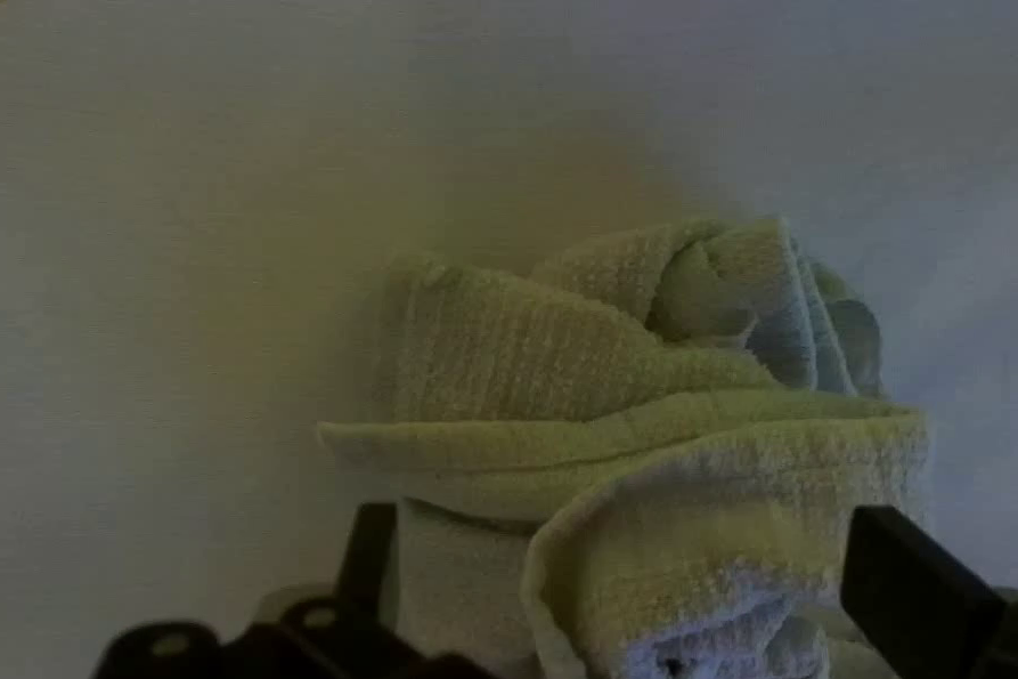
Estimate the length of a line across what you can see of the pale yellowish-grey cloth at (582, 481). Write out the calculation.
Actual span ~ 13.8 cm
Edges: (391, 483), (925, 479)
Apparent span = sqrt((925 - 391)**2 + (483 - 479)**2) = 534 px
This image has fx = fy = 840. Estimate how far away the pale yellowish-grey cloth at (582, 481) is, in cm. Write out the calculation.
Depth = focal length * actual span / apparent span = 840 * 13.8 / 534 = 21.7 cm
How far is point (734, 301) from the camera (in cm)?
22.8
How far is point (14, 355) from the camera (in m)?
0.272
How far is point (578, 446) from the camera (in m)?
0.224
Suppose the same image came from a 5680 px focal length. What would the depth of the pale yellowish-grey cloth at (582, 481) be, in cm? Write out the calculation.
Depth = focal length * actual span / apparent span = 5680 * 13.8 / 534 = 146.8 cm
